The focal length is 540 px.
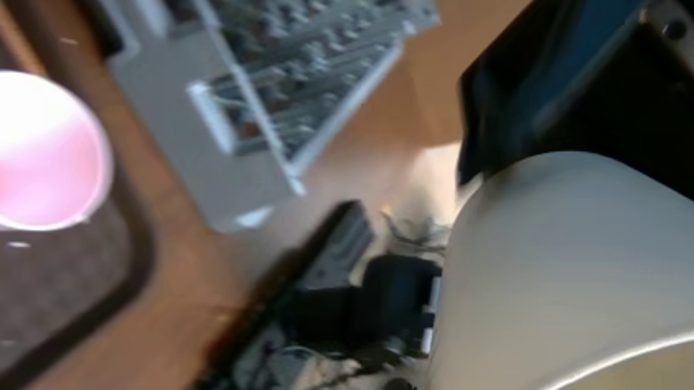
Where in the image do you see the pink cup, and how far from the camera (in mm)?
[9,150], 312 mm

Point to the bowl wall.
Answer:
(630, 282)

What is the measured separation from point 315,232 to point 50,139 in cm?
34.4

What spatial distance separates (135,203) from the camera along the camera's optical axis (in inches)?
16.50

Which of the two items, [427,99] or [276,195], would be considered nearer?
[276,195]

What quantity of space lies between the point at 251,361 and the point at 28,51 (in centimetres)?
27.9

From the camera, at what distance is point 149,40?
0.398 meters

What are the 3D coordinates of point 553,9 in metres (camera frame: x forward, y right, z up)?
(0.116, 0.046, 0.042)

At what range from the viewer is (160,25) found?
0.390 metres

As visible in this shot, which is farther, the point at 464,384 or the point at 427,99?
the point at 427,99

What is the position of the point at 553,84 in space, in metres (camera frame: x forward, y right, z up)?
(0.105, 0.042, 0.023)

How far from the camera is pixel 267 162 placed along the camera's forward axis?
0.423 metres

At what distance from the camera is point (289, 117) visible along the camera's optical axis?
0.559 meters

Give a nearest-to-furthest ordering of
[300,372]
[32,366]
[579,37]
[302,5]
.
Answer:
[579,37], [32,366], [300,372], [302,5]

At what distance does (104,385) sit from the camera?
1.240 ft

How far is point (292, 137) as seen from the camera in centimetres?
53.5

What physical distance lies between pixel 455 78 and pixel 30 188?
28.91 inches

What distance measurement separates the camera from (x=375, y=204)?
2.477 ft

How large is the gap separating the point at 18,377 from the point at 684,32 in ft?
1.233
